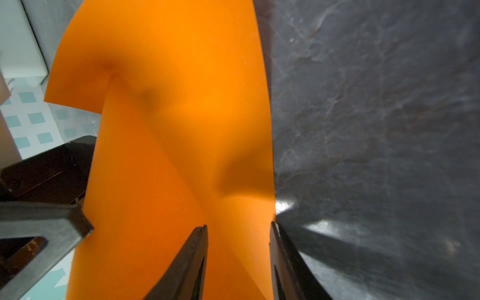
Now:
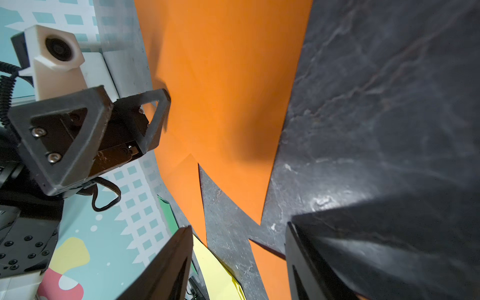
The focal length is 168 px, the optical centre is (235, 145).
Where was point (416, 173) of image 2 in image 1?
moved
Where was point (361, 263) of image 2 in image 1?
moved
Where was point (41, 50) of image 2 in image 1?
out of view
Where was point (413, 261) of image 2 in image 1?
moved
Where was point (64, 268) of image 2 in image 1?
out of view
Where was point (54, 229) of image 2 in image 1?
out of view
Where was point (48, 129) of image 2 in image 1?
out of view
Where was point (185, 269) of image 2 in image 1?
on the gripper
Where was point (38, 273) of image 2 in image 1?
out of view
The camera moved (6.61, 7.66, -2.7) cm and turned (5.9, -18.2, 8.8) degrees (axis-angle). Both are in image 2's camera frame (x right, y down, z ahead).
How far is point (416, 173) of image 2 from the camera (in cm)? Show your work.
Match in image 1: it moved, so can't triangulate
Depth ≈ 4.8 cm
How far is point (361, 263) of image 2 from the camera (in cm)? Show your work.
Match in image 1: it moved, so can't triangulate
Depth ≈ 7.0 cm
